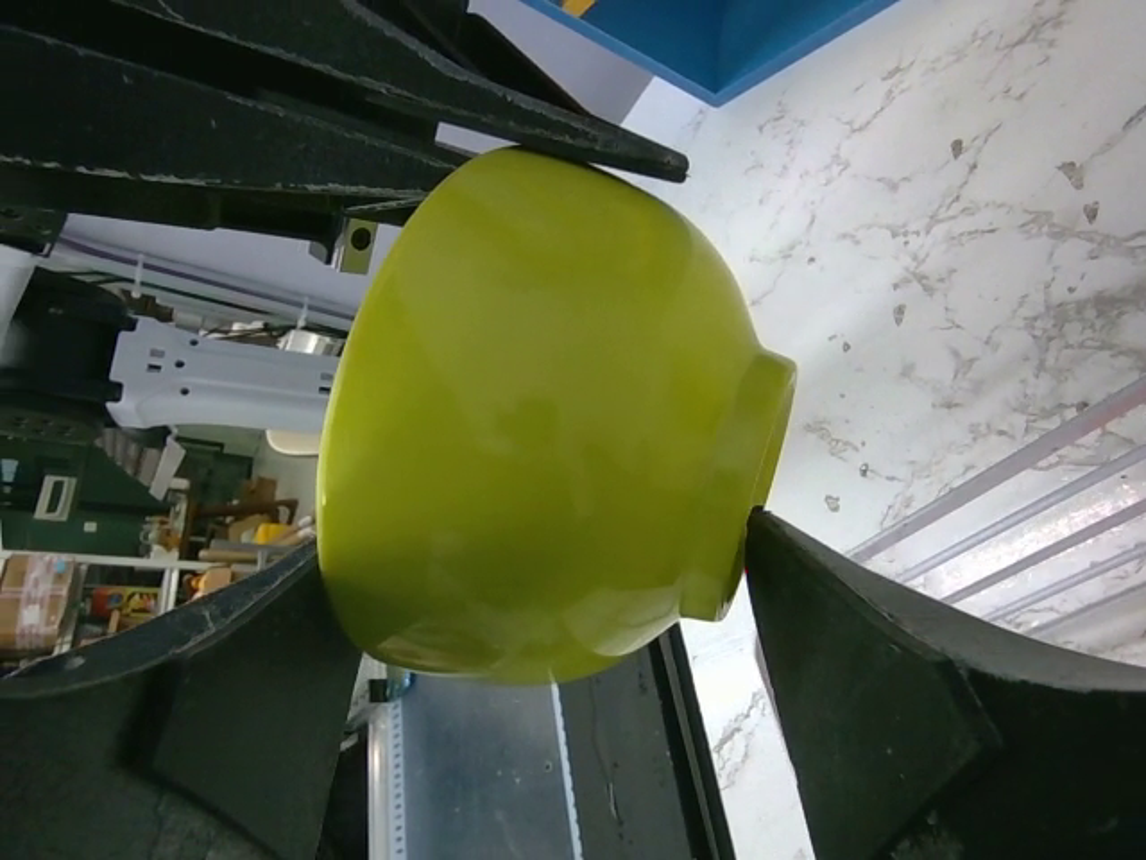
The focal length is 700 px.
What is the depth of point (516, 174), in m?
0.115
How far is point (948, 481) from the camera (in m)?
0.323
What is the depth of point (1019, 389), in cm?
30.2
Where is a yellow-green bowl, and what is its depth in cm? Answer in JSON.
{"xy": [559, 412], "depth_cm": 9.9}
